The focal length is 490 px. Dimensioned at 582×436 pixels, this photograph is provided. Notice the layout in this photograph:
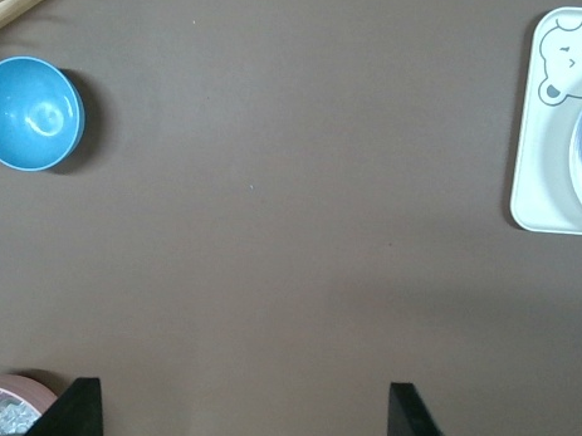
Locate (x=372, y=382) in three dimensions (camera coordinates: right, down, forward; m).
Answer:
(0.110, 0.222, 0.657)

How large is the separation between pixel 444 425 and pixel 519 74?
466 millimetres

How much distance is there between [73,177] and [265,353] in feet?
1.142

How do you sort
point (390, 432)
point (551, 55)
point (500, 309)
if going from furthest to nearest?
point (500, 309), point (551, 55), point (390, 432)

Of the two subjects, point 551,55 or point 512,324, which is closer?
point 551,55

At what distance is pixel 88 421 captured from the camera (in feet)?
0.453

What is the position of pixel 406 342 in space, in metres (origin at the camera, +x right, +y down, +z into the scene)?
(0.153, 0.165, 0.648)

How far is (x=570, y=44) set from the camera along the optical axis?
59.0 cm

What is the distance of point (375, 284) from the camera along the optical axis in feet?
2.098

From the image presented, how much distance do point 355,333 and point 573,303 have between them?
0.284 m

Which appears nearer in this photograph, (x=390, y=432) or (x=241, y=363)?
(x=390, y=432)

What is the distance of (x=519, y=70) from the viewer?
23.58 inches

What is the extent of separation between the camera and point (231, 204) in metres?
0.632

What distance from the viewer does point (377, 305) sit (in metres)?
0.643

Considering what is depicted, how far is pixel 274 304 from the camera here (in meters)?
0.648

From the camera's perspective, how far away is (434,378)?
653 mm

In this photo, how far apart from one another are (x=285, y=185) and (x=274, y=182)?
15 mm

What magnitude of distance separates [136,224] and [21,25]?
11.50 inches

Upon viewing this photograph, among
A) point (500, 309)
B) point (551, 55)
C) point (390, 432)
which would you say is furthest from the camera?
point (500, 309)

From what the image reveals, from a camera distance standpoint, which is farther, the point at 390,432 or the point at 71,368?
the point at 71,368

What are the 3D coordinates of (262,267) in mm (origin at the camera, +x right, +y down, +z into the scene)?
(-39, 65, 642)

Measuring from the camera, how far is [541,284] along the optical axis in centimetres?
63.2

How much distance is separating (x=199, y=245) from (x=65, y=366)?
262 millimetres
